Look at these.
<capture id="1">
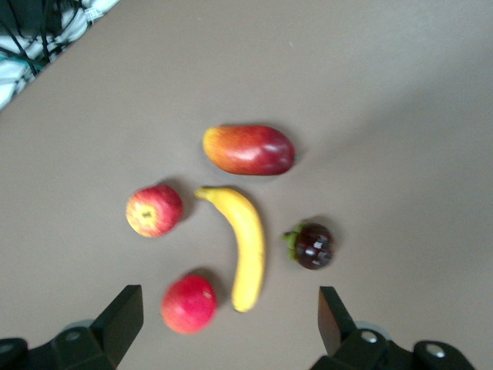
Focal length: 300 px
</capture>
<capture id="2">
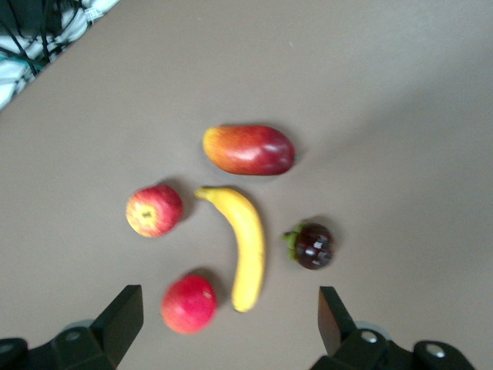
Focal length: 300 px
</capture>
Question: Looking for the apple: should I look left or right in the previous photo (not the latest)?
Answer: left

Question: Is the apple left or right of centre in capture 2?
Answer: left

